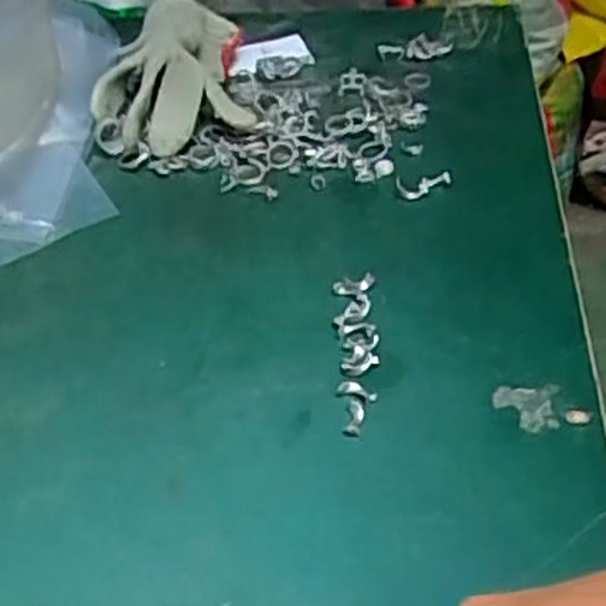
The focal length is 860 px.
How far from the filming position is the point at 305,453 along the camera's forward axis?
42.3 centimetres

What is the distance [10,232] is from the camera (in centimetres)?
56.8

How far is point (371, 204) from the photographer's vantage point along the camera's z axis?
0.584m

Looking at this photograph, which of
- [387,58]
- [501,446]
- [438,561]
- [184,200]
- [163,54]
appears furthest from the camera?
[387,58]

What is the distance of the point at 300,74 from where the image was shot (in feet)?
2.360

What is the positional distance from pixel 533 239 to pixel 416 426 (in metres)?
0.174

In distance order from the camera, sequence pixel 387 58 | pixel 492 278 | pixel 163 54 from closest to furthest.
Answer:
pixel 492 278, pixel 163 54, pixel 387 58

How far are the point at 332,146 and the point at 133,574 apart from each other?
0.358m

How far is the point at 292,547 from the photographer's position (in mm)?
382

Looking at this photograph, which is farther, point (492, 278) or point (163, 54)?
point (163, 54)

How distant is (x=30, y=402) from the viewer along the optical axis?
45.4 centimetres

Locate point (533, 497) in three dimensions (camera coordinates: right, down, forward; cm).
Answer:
(10.7, 9.1, 40.3)

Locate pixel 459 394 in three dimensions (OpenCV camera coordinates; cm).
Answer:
(8.1, 4.8, 45.1)

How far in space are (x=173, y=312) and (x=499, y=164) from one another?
25.4cm

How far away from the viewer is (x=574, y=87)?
1781mm

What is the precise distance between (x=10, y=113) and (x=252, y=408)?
304 millimetres

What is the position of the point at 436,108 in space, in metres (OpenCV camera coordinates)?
(0.100, -0.146, 0.671)

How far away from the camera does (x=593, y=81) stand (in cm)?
173.3

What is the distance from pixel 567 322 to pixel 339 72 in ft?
1.040

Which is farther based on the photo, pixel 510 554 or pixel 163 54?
pixel 163 54

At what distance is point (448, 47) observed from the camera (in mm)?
749

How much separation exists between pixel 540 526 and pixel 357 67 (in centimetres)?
43.0

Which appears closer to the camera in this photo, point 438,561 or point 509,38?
point 438,561
